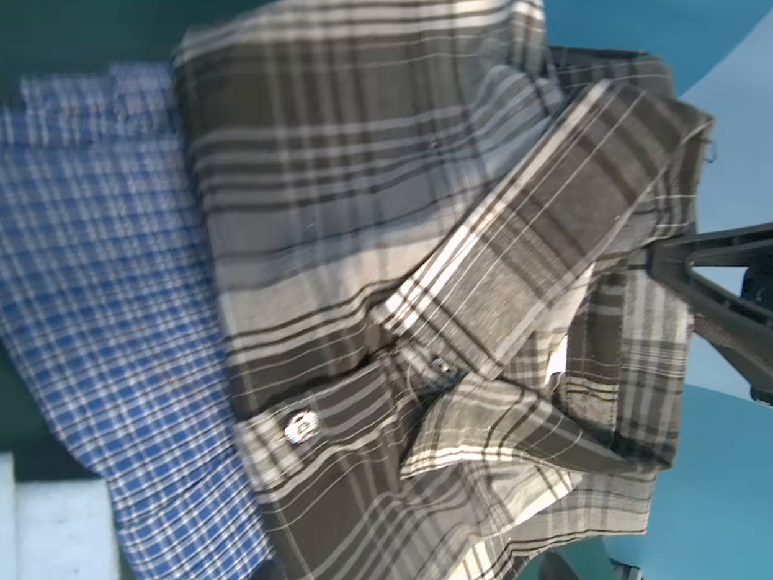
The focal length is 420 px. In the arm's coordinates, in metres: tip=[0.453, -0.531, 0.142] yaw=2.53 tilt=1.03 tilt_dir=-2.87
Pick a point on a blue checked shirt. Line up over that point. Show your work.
Blue checked shirt: at (80, 234)
Going straight down, the gripper lands at: (231, 491)
Error right in the image ≈ -0.059 m
Error up in the image ≈ 0.084 m
Image right, in the arm's axes = (cos(yaw), sin(yaw)) = (cos(2.53), sin(2.53)) = (-0.819, 0.574)
Image up, in the arm's axes = (-sin(yaw), cos(yaw)) = (-0.574, -0.819)
Move = error right × image right + error up × image up = -0.059 × (-0.819, 0.574) + 0.084 × (-0.574, -0.819) = (0.000, -0.103) m
Target = tip + move = (0.453, -0.531) + (0.000, -0.103) = (0.453, -0.634) m
Length of the move = √(0.000² + (-0.103)²) = 0.103 m
Lined up to begin with (within 0.02 m)? 0.103 ≥ 0.02, so no
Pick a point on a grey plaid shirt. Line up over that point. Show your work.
Grey plaid shirt: at (370, 214)
Going straight down, the gripper lands at: (231, 491)
Error right in the image ≈ 0.015 m
Error up in the image ≈ 0.092 m
Image right, in the arm's axes = (cos(yaw), sin(yaw)) = (cos(2.53), sin(2.53)) = (-0.819, 0.574)
Image up, in the arm's axes = (-sin(yaw), cos(yaw)) = (-0.574, -0.819)
Move = error right × image right + error up × image up = 0.015 × (-0.819, 0.574) + 0.092 × (-0.574, -0.819) = (-0.065, -0.067) m
Target = tip + move = (0.453, -0.531) + (-0.065, -0.067) = (0.388, -0.598) m
Length of the move = √((-0.065)² + (-0.067)²) = 0.093 m
Lined up to begin with (within 0.02 m)? 0.093 ≥ 0.02, so no
